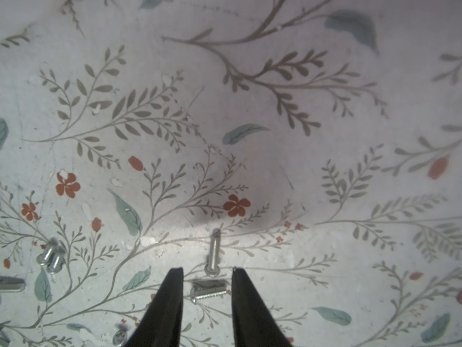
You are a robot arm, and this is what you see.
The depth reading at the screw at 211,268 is 12.6 centimeters.
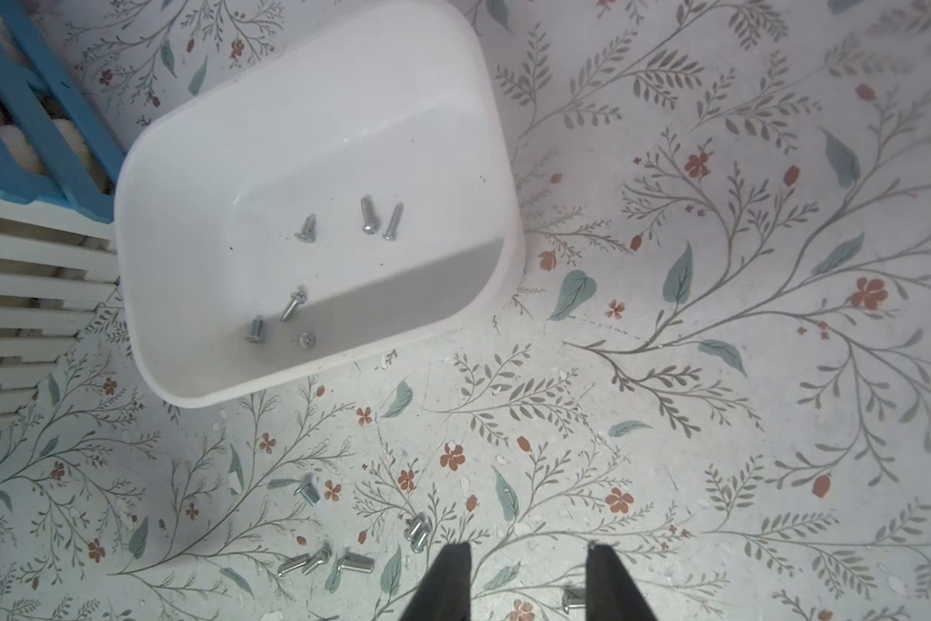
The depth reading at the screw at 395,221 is 26.6 centimeters.
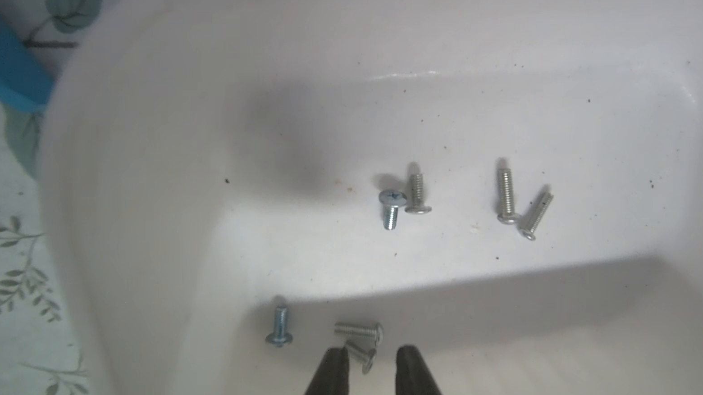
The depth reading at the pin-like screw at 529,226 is 13.6 centimeters.
